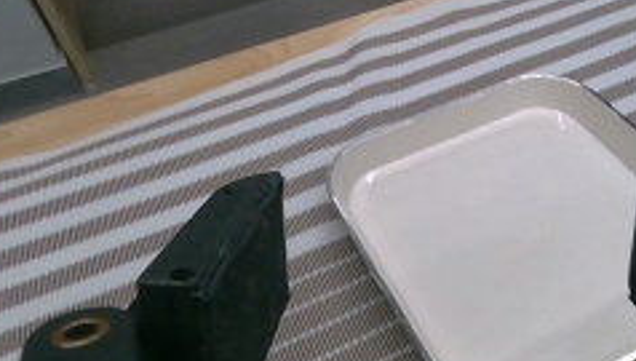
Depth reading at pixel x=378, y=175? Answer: 11.5 inches
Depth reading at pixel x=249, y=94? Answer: 14.0 inches
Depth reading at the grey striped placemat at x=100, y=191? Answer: 12.3 inches
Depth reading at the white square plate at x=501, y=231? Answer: 10.2 inches
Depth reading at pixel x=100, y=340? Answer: 2.7 inches
